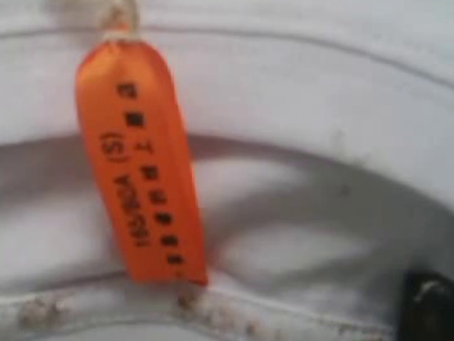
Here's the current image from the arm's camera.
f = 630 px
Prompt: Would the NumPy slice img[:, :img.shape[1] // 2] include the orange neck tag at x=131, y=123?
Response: Yes.

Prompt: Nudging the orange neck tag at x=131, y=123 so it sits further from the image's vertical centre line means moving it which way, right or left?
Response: Left.

